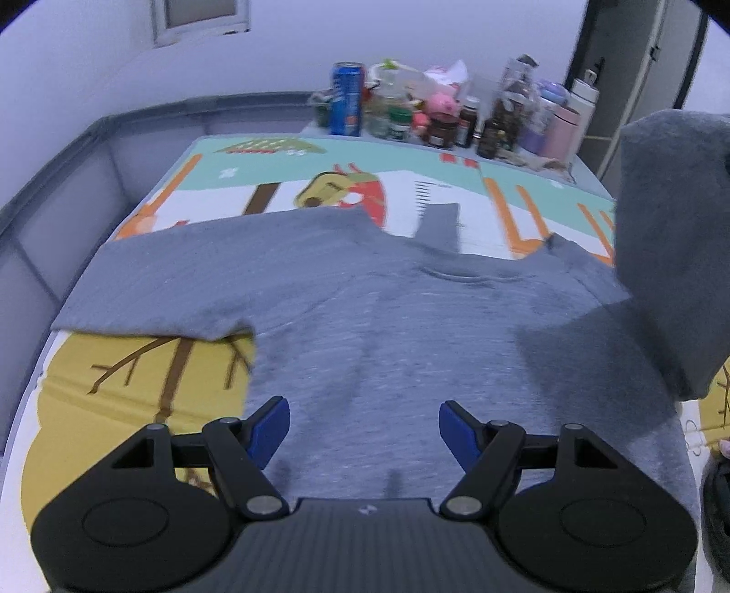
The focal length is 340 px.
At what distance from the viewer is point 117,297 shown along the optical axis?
32.3cm

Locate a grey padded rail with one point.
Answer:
[50, 192]

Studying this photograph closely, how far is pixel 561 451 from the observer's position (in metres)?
0.074

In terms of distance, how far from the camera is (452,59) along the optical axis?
1026 millimetres

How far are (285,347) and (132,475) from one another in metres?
0.234

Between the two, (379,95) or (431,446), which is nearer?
(431,446)

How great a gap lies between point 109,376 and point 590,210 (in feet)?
2.776

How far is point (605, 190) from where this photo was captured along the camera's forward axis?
0.685 meters

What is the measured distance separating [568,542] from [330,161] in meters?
0.619

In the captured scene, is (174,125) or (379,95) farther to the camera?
(174,125)

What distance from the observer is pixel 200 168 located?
53.5 cm

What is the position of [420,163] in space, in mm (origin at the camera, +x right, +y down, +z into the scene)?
(98, -288, 587)

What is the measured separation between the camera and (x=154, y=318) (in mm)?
303

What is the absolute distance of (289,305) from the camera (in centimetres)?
32.3

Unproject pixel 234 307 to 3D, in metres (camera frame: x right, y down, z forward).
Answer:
(-0.130, -0.010, 0.314)

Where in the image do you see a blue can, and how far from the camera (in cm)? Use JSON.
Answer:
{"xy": [348, 98], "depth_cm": 56.0}

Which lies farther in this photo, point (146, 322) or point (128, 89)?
point (128, 89)

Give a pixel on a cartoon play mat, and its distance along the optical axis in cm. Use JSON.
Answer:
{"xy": [137, 379], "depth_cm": 27.4}

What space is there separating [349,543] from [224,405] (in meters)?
0.257

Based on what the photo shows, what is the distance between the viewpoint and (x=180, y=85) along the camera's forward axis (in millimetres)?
1080
